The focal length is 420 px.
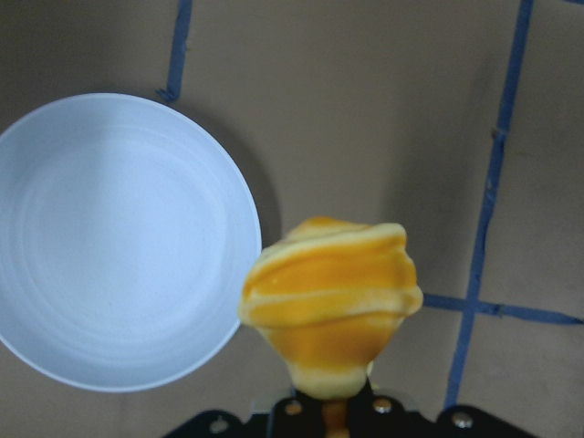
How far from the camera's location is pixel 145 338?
0.313m

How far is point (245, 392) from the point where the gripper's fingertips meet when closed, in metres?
0.191

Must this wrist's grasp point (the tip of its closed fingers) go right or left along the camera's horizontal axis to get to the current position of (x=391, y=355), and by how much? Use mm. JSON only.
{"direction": "right", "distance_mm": 64}

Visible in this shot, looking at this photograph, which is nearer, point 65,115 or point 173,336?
point 65,115

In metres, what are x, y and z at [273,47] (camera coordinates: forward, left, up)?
(0.304, 0.015, 0.123)

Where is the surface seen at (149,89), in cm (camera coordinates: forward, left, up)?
(30.3, 10.3, 9.2)

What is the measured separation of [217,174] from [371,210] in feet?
0.382

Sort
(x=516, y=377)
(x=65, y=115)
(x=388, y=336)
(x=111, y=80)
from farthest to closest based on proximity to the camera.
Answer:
(x=516, y=377) → (x=111, y=80) → (x=65, y=115) → (x=388, y=336)

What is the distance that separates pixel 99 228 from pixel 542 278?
0.337 meters

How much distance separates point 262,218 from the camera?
316 mm

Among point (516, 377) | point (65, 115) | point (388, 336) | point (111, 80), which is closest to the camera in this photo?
point (388, 336)

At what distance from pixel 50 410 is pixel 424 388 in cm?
28.9

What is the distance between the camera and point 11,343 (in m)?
0.292

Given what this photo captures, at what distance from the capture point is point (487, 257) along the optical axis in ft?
1.070

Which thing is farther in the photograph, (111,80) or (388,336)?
(111,80)

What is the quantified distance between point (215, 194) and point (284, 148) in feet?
0.198

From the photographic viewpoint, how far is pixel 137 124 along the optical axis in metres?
0.292

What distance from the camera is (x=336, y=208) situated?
317mm

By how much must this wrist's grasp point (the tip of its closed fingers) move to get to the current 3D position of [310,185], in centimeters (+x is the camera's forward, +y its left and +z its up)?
(15.5, -0.1, 8.2)

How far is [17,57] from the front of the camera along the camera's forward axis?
0.973 feet

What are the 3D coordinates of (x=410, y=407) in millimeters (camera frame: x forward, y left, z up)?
(118, -32, -53)

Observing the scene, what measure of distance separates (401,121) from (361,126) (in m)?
0.029

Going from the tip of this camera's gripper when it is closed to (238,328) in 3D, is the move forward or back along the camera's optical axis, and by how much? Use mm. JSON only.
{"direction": "forward", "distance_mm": 163}

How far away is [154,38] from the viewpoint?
0.300 meters

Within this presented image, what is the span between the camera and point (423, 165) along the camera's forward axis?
0.317 meters

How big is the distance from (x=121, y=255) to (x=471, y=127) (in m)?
0.275

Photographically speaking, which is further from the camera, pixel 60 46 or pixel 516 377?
pixel 516 377
